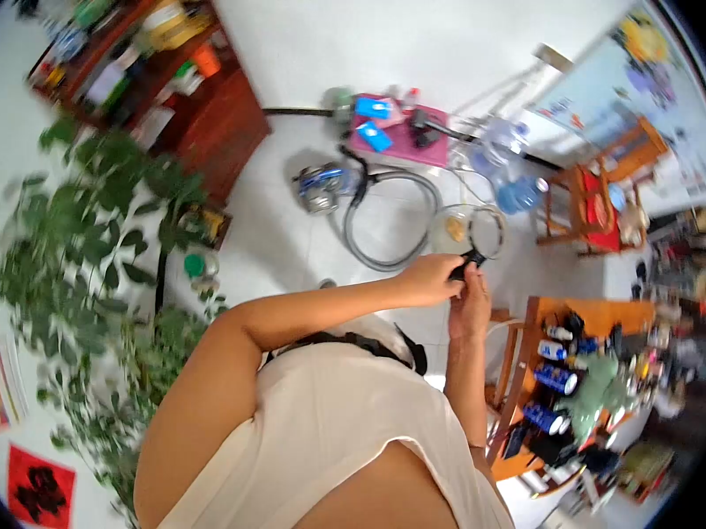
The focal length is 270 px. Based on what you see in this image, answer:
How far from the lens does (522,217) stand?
1.422 meters

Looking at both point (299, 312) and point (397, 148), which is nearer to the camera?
point (299, 312)

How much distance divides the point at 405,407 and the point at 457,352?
0.136 metres

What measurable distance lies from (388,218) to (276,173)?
66.1 centimetres

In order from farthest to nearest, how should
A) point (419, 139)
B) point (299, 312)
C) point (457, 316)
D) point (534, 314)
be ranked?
point (419, 139) > point (534, 314) > point (457, 316) > point (299, 312)

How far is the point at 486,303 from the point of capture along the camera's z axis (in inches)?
14.97

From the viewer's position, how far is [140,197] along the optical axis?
0.392 m

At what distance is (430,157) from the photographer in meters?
1.260

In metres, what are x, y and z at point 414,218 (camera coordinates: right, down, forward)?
(0.344, -0.255, 1.468)

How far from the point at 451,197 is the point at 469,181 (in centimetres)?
19.8

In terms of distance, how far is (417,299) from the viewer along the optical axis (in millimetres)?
357

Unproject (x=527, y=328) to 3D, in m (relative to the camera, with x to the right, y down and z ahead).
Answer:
(0.606, 0.229, 0.779)

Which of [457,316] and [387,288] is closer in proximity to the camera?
[387,288]

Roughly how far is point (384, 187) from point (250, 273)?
2.852 ft

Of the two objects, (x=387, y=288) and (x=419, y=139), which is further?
(x=419, y=139)

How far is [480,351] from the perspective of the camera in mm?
366

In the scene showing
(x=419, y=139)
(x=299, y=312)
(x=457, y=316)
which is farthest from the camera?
(x=419, y=139)

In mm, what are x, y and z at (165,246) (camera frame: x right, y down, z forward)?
(-1132, -97, 1358)

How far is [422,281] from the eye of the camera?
35.8 cm

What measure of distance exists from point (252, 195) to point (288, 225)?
271mm

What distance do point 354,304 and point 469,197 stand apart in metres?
1.389

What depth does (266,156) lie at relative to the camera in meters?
1.374

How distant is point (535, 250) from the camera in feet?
4.680
